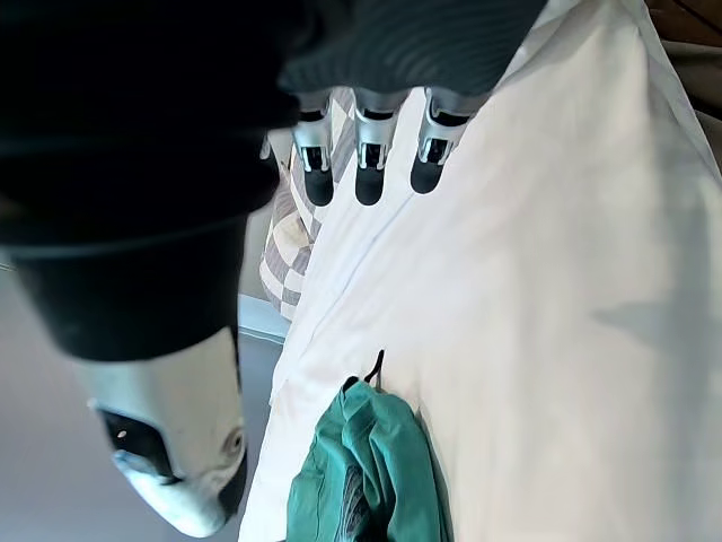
Taking depth into account, the point at (555, 335) and the point at (405, 475) are 13.1 centimetres apart.
Measured point to point, the point at (711, 268) and the point at (545, 314) are 7.2 centimetres apart.
Out of the point at (711, 268) and the point at (588, 329), closest to the camera is the point at (711, 268).
From the viewpoint of this photo, the point at (405, 475) is 22.7 centimetres away.
The estimated distance from the point at (517, 328) to the point at (588, 329) is 3.9 centimetres.
The depth of the point at (545, 314) is 19.5 centimetres.
In this image, the depth of the point at (628, 439) is roughly 15.0 centimetres.
The point at (555, 335) is at a depth of 18.8 centimetres.
